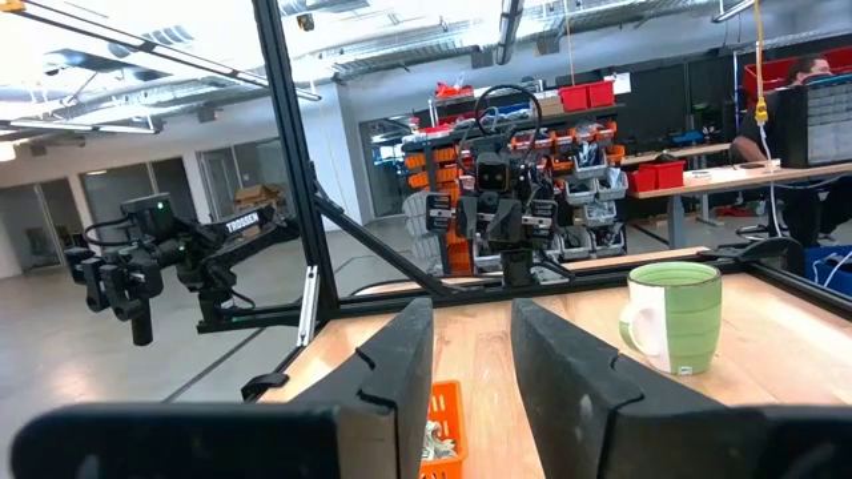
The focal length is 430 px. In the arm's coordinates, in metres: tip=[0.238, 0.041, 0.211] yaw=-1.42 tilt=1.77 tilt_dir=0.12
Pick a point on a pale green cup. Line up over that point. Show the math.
Pale green cup: pixel (670, 323)
Where the gripper would land: below the image
Error right in the image: about 0.209 m
Error up in the image: about 0.309 m
Image right, in the arm's axes = (cos(yaw), sin(yaw)) = (cos(-1.42), sin(-1.42)) = (0.150, -0.989)
Image up, in the arm's axes = (-sin(yaw), cos(yaw)) = (0.989, 0.150)
Move = error right * image right + error up * image up = 0.209 * (0.150, -0.989) + 0.309 * (0.989, 0.150) = (0.337, -0.160) m
New position = tip + move = (0.238, 0.041) + (0.337, -0.160) = (0.575, -0.119) m
Length of the move = sqrt(0.337^2 + (-0.160)^2) = 0.373 m
Lined up already (within 0.02 m)? 0.373 >= 0.02, so no
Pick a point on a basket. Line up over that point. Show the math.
Basket: pixel (445, 398)
Where the gripper would land: below the image
Error right in the image: about -0.025 m
Error up in the image: about 0.271 m
Image right, in the arm's axes = (cos(yaw), sin(yaw)) = (cos(-1.42), sin(-1.42)) = (0.150, -0.989)
Image up, in the arm's axes = (-sin(yaw), cos(yaw)) = (0.989, 0.150)
Move = error right * image right + error up * image up = -0.025 * (0.150, -0.989) + 0.271 * (0.989, 0.150) = (0.264, 0.065) m
New position = tip + move = (0.238, 0.041) + (0.264, 0.065) = (0.502, 0.106) m
Length of the move = sqrt(0.264^2 + 0.065^2) = 0.272 m
Lined up already (within 0.02 m)? 0.272 >= 0.02, so no
